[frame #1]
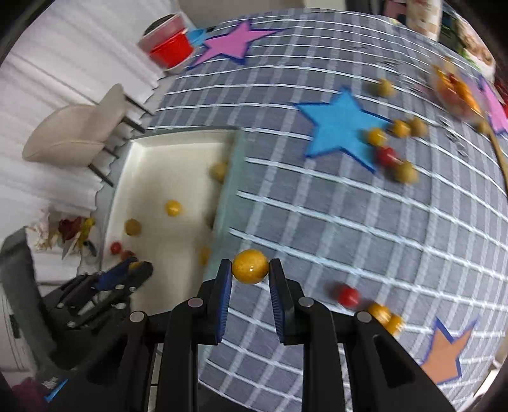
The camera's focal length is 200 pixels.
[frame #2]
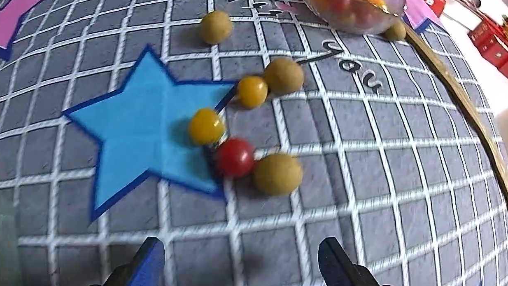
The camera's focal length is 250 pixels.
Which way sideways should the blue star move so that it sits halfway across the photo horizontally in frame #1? left
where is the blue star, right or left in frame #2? left
